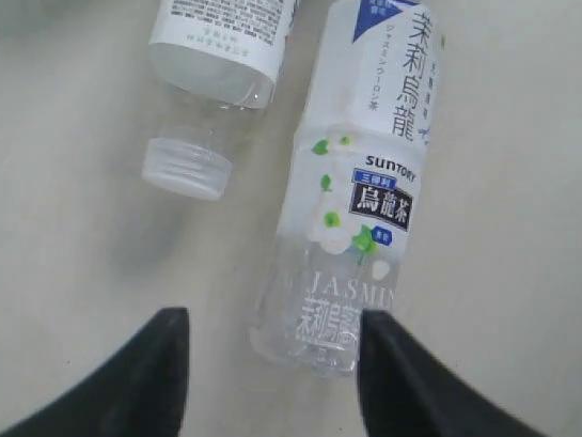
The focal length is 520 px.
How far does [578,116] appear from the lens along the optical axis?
0.309 meters

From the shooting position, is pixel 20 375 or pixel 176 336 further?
pixel 20 375

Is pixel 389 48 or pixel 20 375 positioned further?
pixel 20 375

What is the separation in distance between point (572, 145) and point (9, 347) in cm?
32.3

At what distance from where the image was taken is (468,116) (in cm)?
30.2

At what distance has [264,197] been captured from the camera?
0.937ft

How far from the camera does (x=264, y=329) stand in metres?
0.230

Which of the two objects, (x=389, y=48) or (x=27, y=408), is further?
(x=27, y=408)

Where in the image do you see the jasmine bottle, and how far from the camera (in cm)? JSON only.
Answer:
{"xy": [362, 188], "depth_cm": 22.7}

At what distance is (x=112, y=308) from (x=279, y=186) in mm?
108

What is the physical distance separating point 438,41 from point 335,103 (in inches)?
2.47

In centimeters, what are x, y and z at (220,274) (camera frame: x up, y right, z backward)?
(-3.0, -3.8, -27.9)

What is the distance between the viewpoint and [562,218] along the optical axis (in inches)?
11.89

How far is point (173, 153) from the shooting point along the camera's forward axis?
0.233 m

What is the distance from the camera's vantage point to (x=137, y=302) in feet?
0.896

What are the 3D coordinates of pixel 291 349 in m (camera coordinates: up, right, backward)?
(-0.054, 0.000, -0.218)

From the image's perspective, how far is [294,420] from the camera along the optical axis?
0.276 m

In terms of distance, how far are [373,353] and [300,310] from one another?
0.109 metres
